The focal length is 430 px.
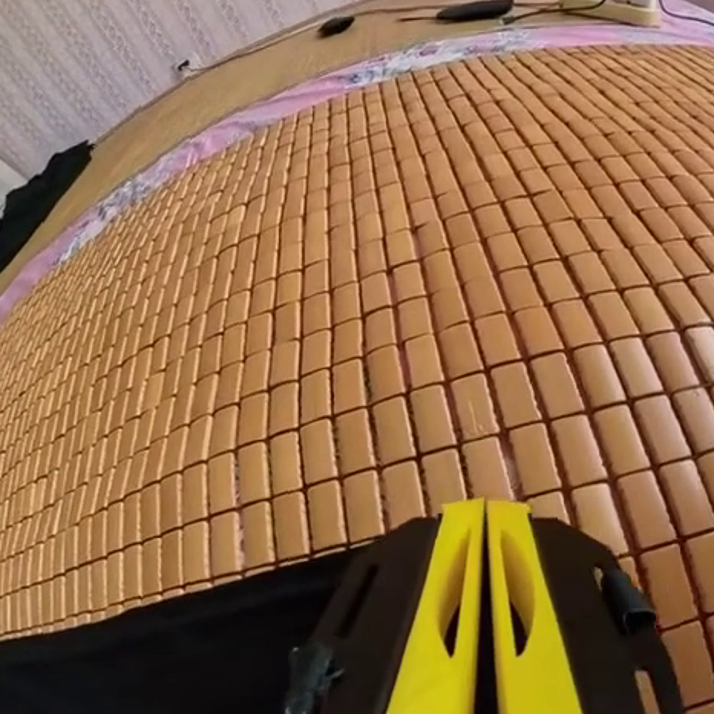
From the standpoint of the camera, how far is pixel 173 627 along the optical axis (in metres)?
0.230

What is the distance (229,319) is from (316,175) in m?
0.195

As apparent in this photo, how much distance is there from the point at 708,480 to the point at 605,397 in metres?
0.070

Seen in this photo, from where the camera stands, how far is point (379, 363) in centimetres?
27.7

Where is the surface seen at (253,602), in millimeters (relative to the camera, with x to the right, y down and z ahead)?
(-65, 130, 217)

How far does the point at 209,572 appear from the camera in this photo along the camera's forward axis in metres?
0.246

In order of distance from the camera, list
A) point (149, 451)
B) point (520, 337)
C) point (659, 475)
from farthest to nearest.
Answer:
point (149, 451), point (520, 337), point (659, 475)

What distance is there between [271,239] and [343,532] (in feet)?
0.961

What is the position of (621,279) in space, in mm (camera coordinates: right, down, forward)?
(161, -60, 246)

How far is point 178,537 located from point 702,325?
0.361 metres

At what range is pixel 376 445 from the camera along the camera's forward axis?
24.6 centimetres

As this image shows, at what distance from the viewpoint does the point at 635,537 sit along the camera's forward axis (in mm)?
158

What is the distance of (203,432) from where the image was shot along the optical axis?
1.015 feet

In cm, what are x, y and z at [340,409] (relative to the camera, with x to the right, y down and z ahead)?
(-1.0, 3.1, 26.8)

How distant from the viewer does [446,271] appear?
11.99 inches

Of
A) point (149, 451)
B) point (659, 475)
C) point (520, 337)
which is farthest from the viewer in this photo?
point (149, 451)

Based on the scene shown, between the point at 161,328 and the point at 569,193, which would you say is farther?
the point at 161,328

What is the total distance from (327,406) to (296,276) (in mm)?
139

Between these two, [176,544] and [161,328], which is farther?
[161,328]

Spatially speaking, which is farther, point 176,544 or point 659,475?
point 176,544

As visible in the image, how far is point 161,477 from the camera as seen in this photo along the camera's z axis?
12.09 inches

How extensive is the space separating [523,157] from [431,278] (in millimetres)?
163

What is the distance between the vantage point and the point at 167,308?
17.24 inches
